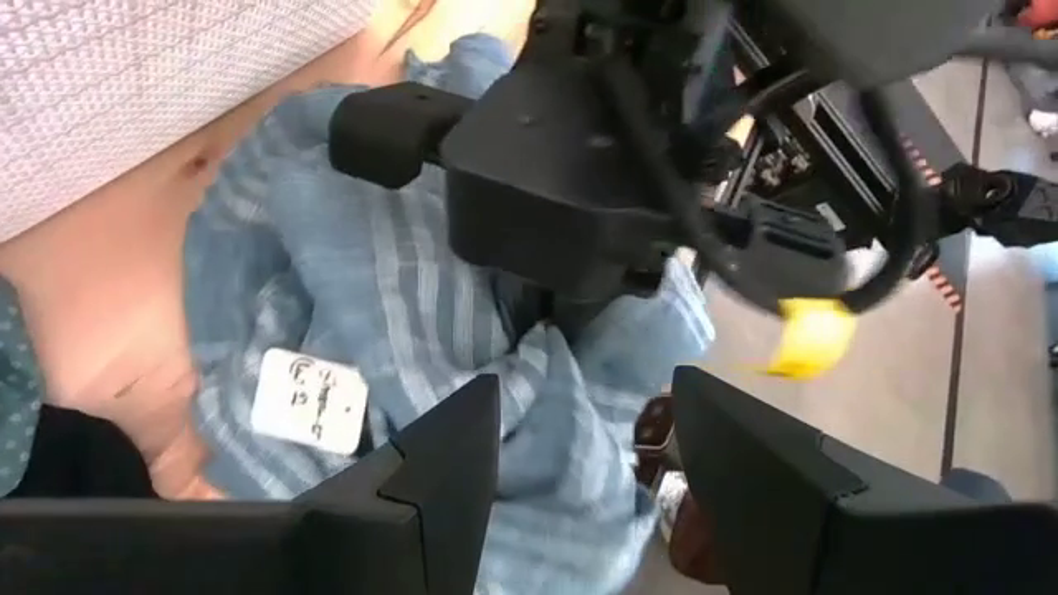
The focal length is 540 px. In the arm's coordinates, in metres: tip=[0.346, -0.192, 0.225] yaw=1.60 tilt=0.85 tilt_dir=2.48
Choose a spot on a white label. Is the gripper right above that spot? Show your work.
White label: at (313, 402)
Going straight down, the gripper lands at: (308, 430)
Error right in the image: about -0.016 m
Error up in the image: about 0.009 m
Image right, in the arm's axes = (cos(yaw), sin(yaw)) = (cos(1.60), sin(1.60)) = (-0.029, 1.000)
Image up, in the arm's axes = (-sin(yaw), cos(yaw)) = (-1.000, -0.029)
Move = error right * image right + error up * image up = -0.016 * (-0.029, 1.000) + 0.009 * (-1.000, -0.029) = (-0.009, -0.016) m
Target = tip + move = (0.346, -0.192) + (-0.009, -0.016) = (0.337, -0.208) m
Length of the move = sqrt((-0.009)^2 + (-0.016)^2) = 0.018 m
Lined up (within 0.02 m)? 0.018 < 0.02, so yes
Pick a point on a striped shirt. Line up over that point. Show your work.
Striped shirt: at (331, 298)
Going straight down, the gripper lands at: (308, 430)
Error right in the image: about -0.018 m (measured in the arm's xy plane; from this camera angle, the point appears right of the landing spot)
Error up in the image: about 0.050 m
Image right, in the arm's axes = (cos(yaw), sin(yaw)) = (cos(1.60), sin(1.60)) = (-0.029, 1.000)
Image up, in the arm's axes = (-sin(yaw), cos(yaw)) = (-1.000, -0.029)
Move = error right * image right + error up * image up = -0.018 * (-0.029, 1.000) + 0.050 * (-1.000, -0.029) = (-0.049, -0.019) m
Target = tip + move = (0.346, -0.192) + (-0.049, -0.019) = (0.297, -0.211) m
Length of the move = sqrt((-0.049)^2 + (-0.019)^2) = 0.053 m
Lined up before moving (within 0.02 m)? 0.053 >= 0.02, so no
